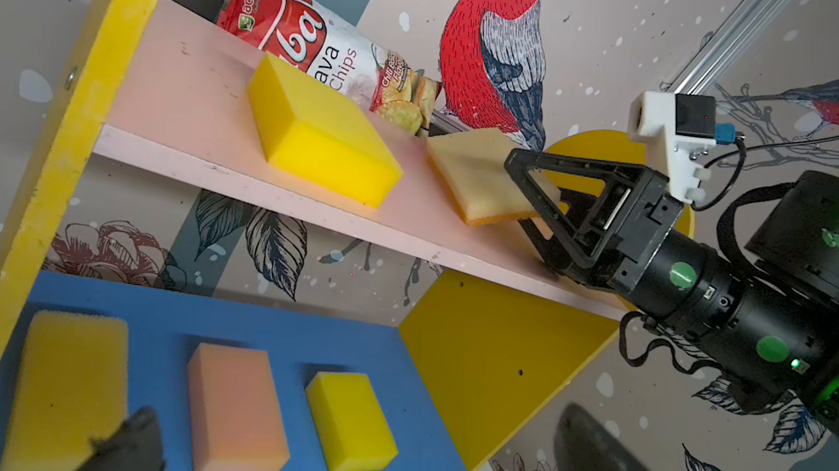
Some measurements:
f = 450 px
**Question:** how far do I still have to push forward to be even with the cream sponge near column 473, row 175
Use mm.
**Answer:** 257 millimeters from the fingertips.

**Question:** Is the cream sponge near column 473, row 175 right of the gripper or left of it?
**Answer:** It's right for the cream sponge near column 473, row 175.

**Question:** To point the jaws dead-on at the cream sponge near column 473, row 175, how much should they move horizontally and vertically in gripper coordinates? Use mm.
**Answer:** Shift 98 millimeters right and 77 millimeters down.

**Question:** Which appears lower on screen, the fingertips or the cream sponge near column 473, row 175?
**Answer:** In the camera image, the fingertips appear lower than the cream sponge near column 473, row 175.

